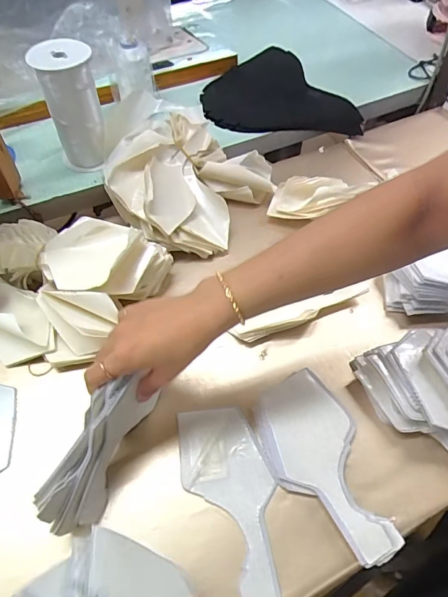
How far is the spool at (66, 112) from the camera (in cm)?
59.3
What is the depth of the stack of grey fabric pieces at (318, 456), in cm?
43.3
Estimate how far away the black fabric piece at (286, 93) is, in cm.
76.6
